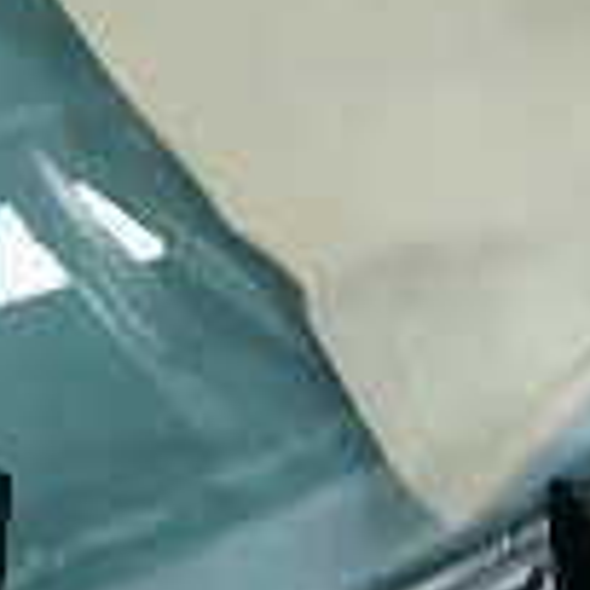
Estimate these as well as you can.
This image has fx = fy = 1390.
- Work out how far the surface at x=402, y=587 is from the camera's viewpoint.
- 0.401 metres.
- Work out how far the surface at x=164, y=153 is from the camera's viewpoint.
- 0.276 metres.
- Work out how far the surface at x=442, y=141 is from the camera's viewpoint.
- 0.324 metres.
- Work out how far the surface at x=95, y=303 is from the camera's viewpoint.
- 0.282 metres.
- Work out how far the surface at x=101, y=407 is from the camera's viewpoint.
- 0.298 metres.
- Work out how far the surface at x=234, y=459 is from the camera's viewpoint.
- 0.334 metres.
